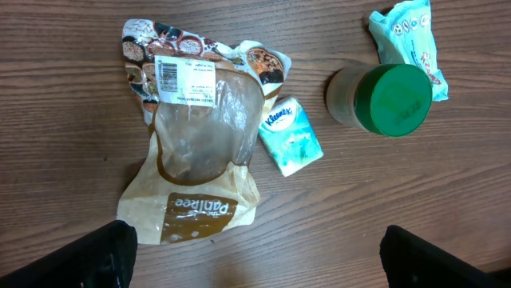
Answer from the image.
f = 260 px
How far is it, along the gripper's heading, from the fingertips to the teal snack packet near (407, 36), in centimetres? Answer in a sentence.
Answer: Depth-wise, along the approach, the teal snack packet near (407, 36) lies in front of the fingers by 23.4cm.
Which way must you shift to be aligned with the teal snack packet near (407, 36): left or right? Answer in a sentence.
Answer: From the hand's current position, the teal snack packet near (407, 36) is to the right.
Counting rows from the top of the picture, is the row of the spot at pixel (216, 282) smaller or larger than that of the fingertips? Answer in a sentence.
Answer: The row number is larger for the spot at pixel (216, 282).
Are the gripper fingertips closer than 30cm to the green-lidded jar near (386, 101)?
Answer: Yes.
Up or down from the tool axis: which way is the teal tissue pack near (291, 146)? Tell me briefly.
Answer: Go down.
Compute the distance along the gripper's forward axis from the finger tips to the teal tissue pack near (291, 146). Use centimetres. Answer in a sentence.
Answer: The remaining forward travel before the fingers are even with the teal tissue pack near (291, 146) is 17.9cm.
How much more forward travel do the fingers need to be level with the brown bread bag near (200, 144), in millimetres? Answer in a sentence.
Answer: In the gripper's forward direction, the gap from the tips to the brown bread bag near (200, 144) measures 158mm.
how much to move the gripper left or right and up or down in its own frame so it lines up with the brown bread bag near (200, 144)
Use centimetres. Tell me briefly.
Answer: Move the gripper 5.5cm left and 4.0cm down.
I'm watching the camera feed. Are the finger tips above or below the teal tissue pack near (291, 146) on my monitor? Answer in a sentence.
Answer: In the image, the finger tips are below the teal tissue pack near (291, 146).
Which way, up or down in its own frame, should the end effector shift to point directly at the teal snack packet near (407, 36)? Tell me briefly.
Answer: Shift up.
